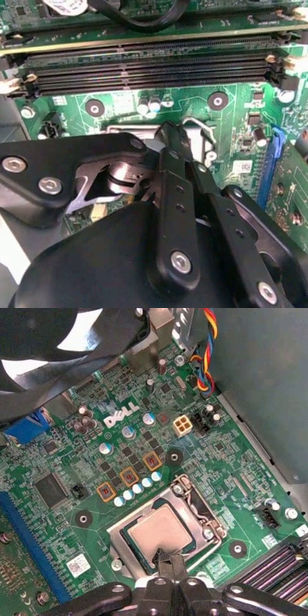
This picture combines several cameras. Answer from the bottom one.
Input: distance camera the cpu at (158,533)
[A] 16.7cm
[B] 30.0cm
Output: A
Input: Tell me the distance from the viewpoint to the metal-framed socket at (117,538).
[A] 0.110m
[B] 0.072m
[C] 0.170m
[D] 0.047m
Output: C
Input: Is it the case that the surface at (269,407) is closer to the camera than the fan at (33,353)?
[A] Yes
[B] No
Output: B
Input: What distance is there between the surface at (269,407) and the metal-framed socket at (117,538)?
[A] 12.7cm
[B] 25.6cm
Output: A
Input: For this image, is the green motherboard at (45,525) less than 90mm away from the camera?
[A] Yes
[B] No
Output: B
